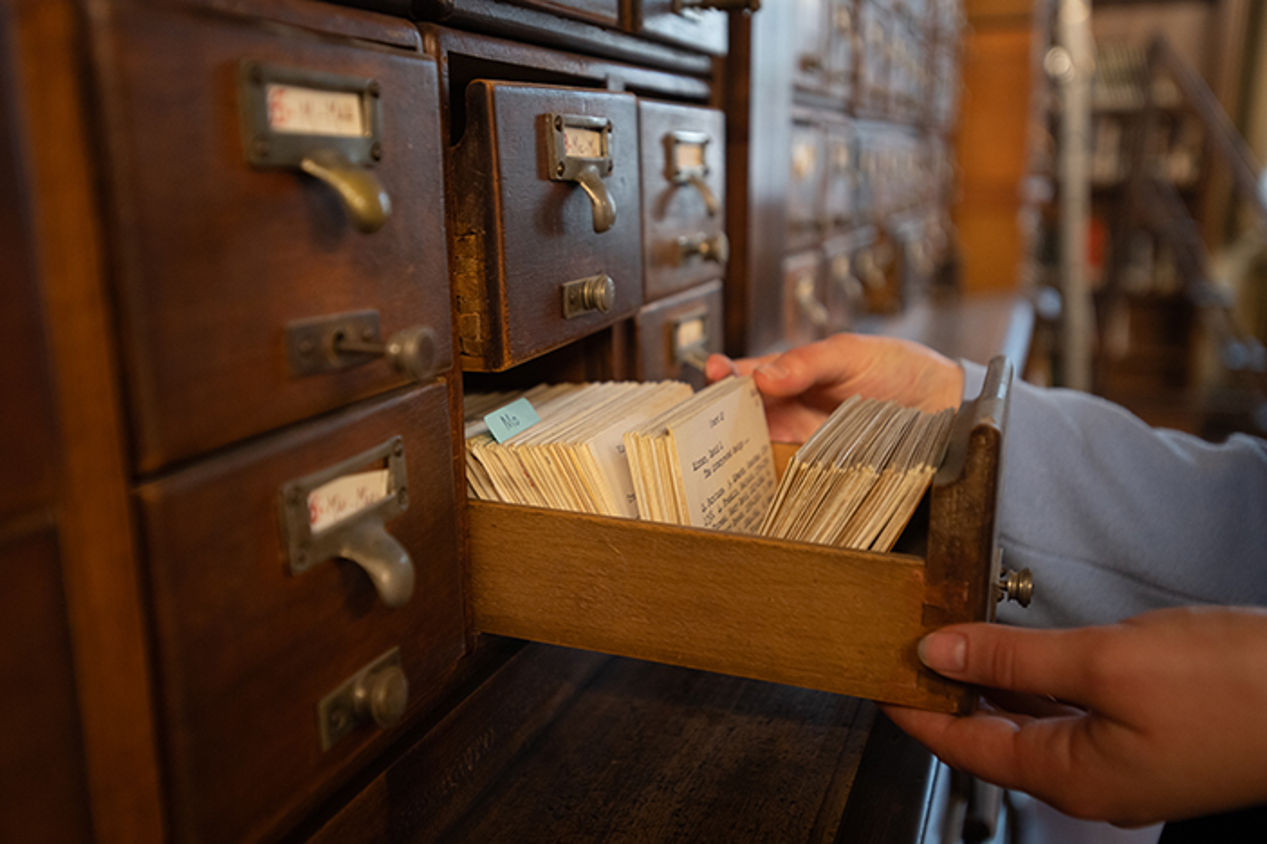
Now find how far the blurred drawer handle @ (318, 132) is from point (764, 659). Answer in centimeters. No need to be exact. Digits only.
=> 36
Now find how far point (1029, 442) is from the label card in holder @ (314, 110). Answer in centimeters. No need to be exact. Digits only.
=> 61
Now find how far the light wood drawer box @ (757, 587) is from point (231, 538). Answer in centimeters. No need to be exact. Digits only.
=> 28
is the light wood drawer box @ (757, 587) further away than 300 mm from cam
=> yes
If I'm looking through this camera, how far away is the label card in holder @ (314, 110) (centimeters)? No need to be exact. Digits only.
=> 59
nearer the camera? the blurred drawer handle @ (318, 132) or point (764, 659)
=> blurred drawer handle @ (318, 132)
